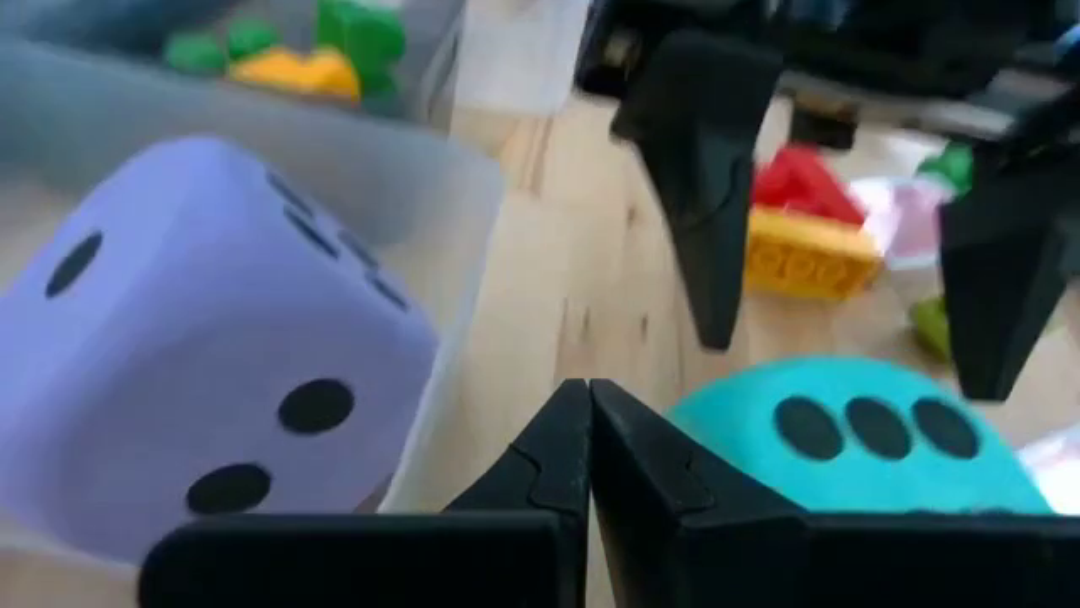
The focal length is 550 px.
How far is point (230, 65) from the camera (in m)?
0.276
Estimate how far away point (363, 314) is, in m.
0.124
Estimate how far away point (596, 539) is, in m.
0.186
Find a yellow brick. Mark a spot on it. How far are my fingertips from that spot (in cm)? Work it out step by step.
Where the fingertips would meet: at (594, 404), depth: about 11.0 cm
Yellow brick: at (812, 255), depth: about 26.3 cm
Ahead = object depth - fingertip depth = 26.3 - 11.0 = 15.3 cm
Right of the fingertips: about 12.0 cm
Down from the fingertips: about -4.5 cm
Straight-line distance = sqrt(ahead^2 + right^2 + down^2) = sqrt(15.3^2 + 12.0^2 + (-4.5)^2) = 20.0 cm
